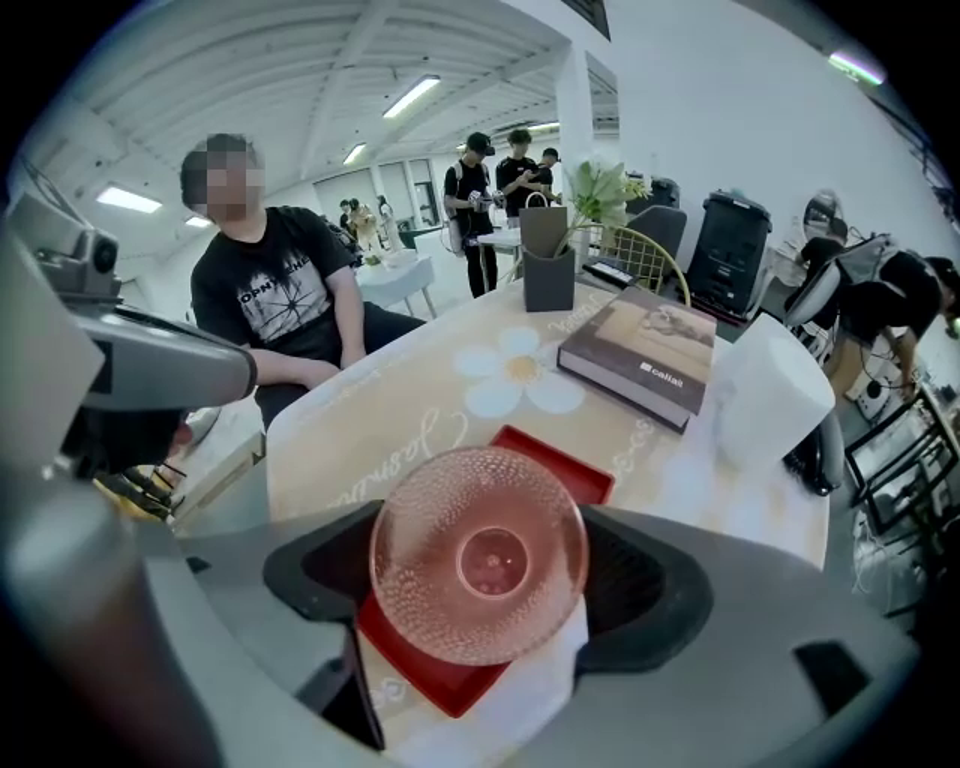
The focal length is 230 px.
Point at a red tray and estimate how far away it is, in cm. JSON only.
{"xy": [591, 486], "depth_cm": 16.0}
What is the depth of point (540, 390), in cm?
24.7
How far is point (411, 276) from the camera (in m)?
1.56
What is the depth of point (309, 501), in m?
0.18
